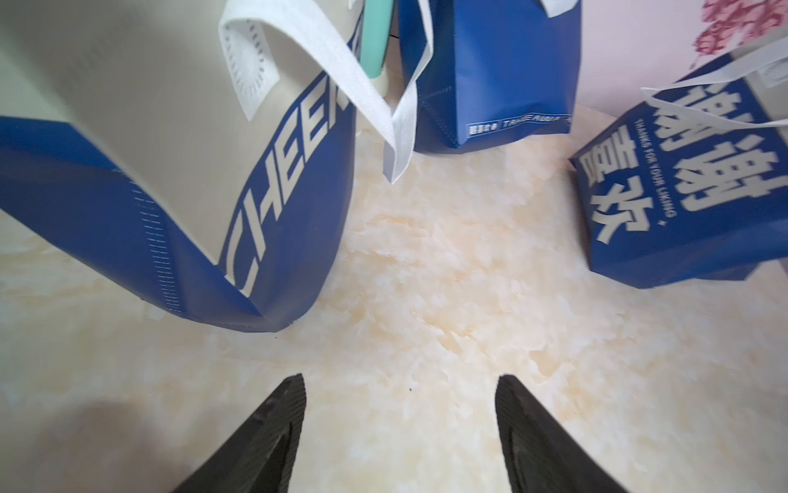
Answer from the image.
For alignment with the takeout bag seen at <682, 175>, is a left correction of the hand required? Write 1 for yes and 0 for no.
0

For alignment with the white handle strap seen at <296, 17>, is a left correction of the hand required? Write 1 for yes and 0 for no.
1

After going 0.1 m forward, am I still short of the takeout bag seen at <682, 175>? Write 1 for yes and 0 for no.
1

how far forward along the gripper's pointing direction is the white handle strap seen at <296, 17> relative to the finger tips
36 mm.

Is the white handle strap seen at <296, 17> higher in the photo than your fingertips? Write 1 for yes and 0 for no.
1.

